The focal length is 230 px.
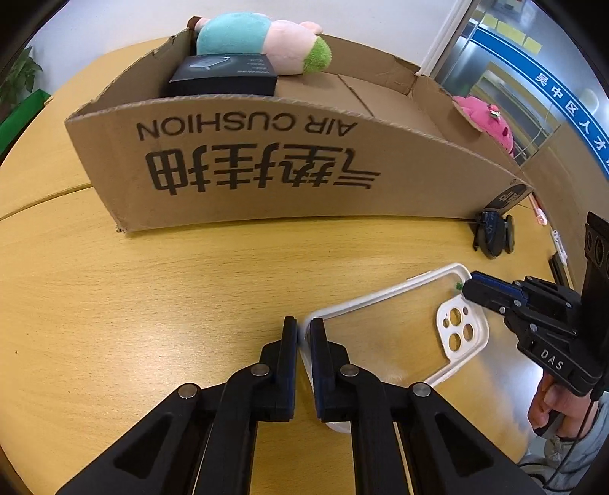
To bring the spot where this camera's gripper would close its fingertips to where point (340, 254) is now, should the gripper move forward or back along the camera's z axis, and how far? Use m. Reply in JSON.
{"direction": "forward", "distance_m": 0.030}

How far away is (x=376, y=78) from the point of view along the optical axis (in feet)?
1.134

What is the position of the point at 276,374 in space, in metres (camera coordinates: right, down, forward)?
(-0.009, 0.039, 0.075)

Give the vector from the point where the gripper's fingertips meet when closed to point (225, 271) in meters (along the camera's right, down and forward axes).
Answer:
(-0.045, -0.029, 0.005)

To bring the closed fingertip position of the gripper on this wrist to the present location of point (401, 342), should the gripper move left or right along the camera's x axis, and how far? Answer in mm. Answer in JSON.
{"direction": "right", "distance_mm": 68}

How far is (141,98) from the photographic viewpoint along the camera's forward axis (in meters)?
0.113

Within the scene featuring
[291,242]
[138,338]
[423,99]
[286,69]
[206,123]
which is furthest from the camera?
[423,99]

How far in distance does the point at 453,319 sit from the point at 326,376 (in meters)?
0.146

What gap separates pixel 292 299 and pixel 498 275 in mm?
253

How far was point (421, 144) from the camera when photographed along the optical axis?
110mm

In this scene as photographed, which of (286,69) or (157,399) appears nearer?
(157,399)

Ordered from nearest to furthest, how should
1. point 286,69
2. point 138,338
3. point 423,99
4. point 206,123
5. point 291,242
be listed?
point 206,123
point 138,338
point 291,242
point 286,69
point 423,99

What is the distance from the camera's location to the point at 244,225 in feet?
0.500

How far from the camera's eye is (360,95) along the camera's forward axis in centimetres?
29.4

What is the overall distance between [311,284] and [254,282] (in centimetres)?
3.6

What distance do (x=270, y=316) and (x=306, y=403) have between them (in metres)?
0.055

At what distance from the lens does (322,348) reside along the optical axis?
3.55 inches

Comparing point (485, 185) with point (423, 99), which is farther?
point (423, 99)

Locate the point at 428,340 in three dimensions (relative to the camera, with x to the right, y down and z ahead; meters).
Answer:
(0.094, 0.058, 0.148)

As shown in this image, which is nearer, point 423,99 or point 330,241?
point 330,241

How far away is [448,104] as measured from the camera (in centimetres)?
28.9

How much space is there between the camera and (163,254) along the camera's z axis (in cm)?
13.0

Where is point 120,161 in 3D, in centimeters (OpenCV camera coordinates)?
(-8.4, -4.7, 7.6)

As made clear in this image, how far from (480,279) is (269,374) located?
0.173 meters

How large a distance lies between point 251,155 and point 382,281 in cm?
11.9

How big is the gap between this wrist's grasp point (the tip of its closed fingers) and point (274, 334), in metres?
0.016

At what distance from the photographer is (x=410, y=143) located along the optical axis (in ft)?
0.357
